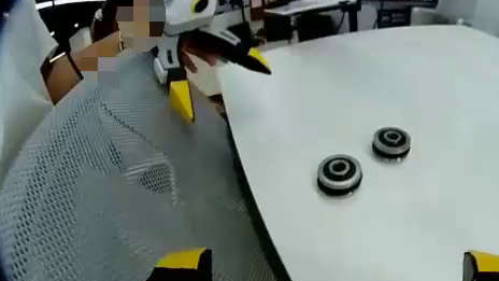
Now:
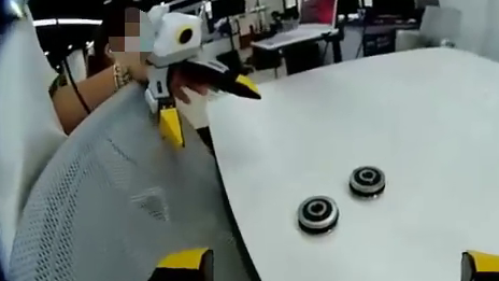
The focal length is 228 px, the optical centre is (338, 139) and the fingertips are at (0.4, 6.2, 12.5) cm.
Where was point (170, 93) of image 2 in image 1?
[181, 63]
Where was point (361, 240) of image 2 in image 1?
[385, 205]
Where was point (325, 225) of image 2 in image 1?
[347, 186]
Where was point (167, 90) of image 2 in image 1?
[177, 61]
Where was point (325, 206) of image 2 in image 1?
[347, 165]
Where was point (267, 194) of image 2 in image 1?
[282, 154]
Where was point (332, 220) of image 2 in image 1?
[354, 181]
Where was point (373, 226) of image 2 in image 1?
[395, 193]
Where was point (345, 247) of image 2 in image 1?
[366, 212]
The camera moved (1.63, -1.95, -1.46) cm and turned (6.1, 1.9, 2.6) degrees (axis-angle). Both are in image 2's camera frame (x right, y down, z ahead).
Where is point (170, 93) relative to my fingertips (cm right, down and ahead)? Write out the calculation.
In image 1: (181, 63)
Lens distortion: too large to triangulate
Depth by eye ≈ 22.8 cm
Right of the camera ≈ -21.4 cm
Down from the camera ≈ -5.9 cm
From the fingertips = (right, down, depth) - fingertips = (-21.4, -5.9, 22.8) - (0.4, 6.2, 12.5) = (-21.8, -12.1, 10.3) cm
Is that point where the fingertips would close? no
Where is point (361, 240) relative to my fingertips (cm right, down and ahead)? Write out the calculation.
In image 1: (385, 205)
Lens distortion: small
With the camera's turn undone = (385, 205) rotated by (-6.1, -1.9, -2.6) degrees = (382, 230)
Parallax in x = 382 - 361 = 21 px
Pixels from centre = 382 - 338 = 44 px
Depth = (focal length · move right - pixels from centre · move ahead) / parallax = (228 · 1.63 - 44 · (-1.46)) / 21 = (371.64 - (-64.24)) / 21 = 435.88 / 21 = 20.8 cm
Right of the camera ≈ 2.3 cm
Down from the camera ≈ 10.0 cm
From the fingertips = (right, down, depth) - fingertips = (2.3, 10.0, 20.8) - (0.4, 6.2, 12.5) = (1.9, 3.8, 8.3) cm
Is that point where the fingertips would close? no
